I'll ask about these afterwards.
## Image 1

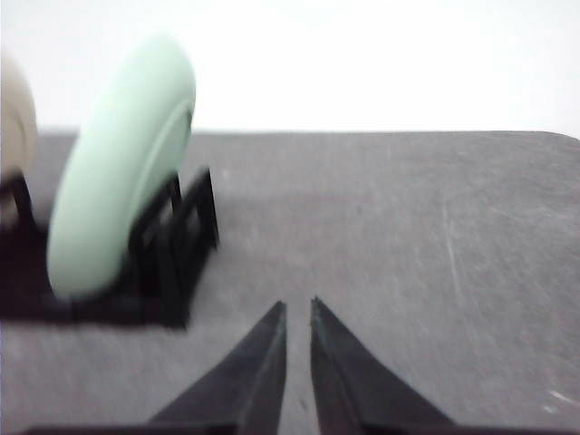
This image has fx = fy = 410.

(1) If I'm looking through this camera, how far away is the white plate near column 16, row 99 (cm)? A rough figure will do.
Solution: About 33cm.
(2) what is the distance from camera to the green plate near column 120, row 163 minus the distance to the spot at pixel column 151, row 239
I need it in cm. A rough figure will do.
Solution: About -6cm.
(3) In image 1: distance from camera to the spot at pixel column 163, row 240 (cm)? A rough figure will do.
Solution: About 27cm.
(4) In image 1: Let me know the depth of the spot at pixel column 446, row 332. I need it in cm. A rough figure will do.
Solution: About 30cm.
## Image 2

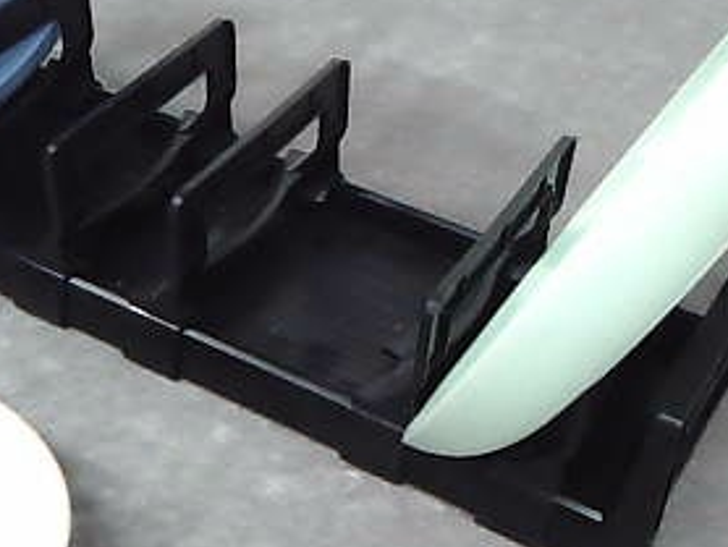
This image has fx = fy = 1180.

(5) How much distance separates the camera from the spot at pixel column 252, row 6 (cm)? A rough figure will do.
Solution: About 62cm.
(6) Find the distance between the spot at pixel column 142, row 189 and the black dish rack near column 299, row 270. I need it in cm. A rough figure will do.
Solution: About 7cm.
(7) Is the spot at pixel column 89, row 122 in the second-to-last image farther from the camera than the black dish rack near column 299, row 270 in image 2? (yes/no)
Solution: No.
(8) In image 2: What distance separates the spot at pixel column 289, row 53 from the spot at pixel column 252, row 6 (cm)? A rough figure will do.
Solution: About 5cm.
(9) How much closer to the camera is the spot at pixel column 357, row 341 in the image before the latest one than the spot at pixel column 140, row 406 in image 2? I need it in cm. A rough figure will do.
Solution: 31cm.
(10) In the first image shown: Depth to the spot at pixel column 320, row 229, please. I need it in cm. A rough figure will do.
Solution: About 43cm.
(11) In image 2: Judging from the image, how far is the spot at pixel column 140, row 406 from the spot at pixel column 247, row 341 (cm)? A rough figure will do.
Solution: About 4cm.
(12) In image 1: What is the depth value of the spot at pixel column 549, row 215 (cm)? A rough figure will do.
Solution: About 45cm.
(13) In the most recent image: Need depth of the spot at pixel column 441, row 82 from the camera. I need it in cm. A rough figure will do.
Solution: About 57cm.
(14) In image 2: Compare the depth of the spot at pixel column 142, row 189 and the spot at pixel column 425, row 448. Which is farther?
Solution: The spot at pixel column 142, row 189.
